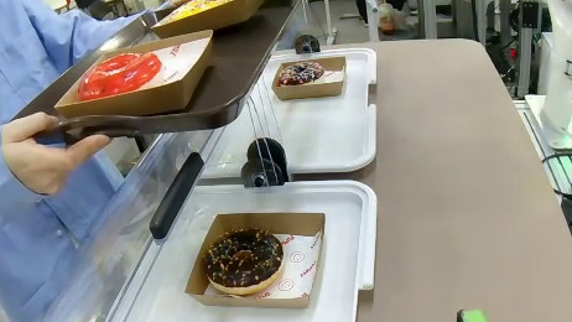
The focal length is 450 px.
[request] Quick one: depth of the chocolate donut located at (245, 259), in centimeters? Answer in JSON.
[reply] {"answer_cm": 51.2}
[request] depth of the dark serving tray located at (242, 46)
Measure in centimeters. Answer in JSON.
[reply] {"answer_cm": 51.5}
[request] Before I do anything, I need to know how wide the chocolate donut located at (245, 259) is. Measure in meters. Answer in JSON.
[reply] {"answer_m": 0.092}
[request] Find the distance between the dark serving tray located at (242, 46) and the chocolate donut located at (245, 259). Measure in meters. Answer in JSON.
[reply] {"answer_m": 0.252}
